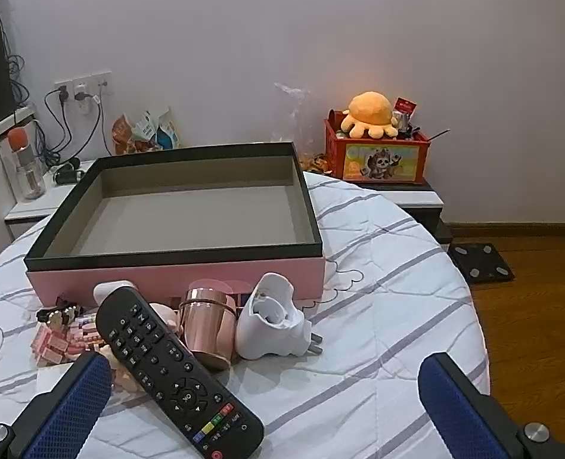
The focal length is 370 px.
Camera distance of the spot at pixel (x=531, y=216)? Tell me briefly.
Answer: I'd estimate 63.2 inches.
Where along the depth axis is the spot at pixel (x=248, y=117), counting from the camera? Tell me briefly.
Answer: Somewhere near 50.5 inches.
Judging from the image, how far is the spot at pixel (x=183, y=357) from the spot at pixel (x=233, y=412)? Tell me briefly.
Answer: My estimate is 1.9 inches.
So is the spot at pixel (x=296, y=161) further from the camera than 9.5 inches, would you say? Yes or no?
Answer: Yes.
Which would the camera see as farther away: the spot at pixel (x=213, y=352) or the spot at pixel (x=233, y=412)? Tell me briefly.
Answer: I'd go with the spot at pixel (x=213, y=352).
Let me know the depth of the spot at pixel (x=130, y=89). Tell me briefly.
Answer: 47.0 inches or so.
need distance the spot at pixel (x=213, y=352) to the spot at pixel (x=248, y=117)
Tell me briefly.
Answer: Around 45.3 inches.
